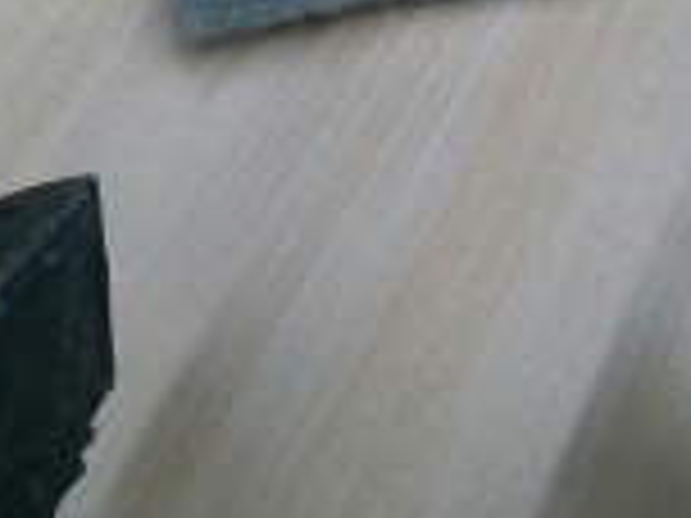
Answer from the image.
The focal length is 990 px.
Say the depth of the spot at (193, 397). 12.0 cm.
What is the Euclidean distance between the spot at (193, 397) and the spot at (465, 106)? 5.3 cm.
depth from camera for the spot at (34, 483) 8.0 cm.
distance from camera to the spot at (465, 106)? 13.4 cm.
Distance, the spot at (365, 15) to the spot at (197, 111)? 2.8 cm.
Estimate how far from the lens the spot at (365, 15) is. 13.9 cm.
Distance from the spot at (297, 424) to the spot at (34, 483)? 4.3 cm.
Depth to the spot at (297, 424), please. 11.9 cm.
